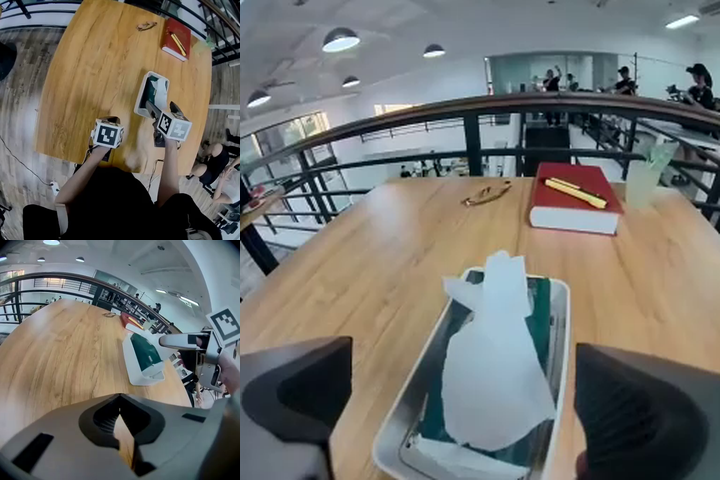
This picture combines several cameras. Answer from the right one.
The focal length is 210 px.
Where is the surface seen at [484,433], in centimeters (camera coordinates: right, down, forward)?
(0.5, 11.2, 9.9)

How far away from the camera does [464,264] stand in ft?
1.173

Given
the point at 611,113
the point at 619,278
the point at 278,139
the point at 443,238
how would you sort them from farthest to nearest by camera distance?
the point at 278,139 → the point at 611,113 → the point at 443,238 → the point at 619,278

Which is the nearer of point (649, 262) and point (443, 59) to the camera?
point (649, 262)

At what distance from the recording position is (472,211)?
497mm

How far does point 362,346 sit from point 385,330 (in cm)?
3.7

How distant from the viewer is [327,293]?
317 millimetres

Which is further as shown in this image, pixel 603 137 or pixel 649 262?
pixel 603 137

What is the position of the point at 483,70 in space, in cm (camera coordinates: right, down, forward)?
(14.4, -445.3, 477.6)

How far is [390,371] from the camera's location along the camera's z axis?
21.5 centimetres

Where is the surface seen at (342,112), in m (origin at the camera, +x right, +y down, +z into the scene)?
(-3.851, -3.678, 4.877)

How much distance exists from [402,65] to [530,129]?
3.721 m

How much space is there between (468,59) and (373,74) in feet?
8.305

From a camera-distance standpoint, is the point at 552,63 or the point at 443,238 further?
the point at 552,63

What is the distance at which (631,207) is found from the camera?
46.4 centimetres

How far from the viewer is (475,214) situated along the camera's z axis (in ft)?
1.596

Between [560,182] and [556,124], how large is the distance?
5682mm

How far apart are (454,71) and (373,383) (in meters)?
6.432

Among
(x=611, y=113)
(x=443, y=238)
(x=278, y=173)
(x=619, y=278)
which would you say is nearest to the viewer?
(x=619, y=278)

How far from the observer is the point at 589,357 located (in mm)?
71

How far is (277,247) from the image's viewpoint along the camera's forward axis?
6.054 ft

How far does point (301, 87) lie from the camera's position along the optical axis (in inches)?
135.05

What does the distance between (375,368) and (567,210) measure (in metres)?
0.396
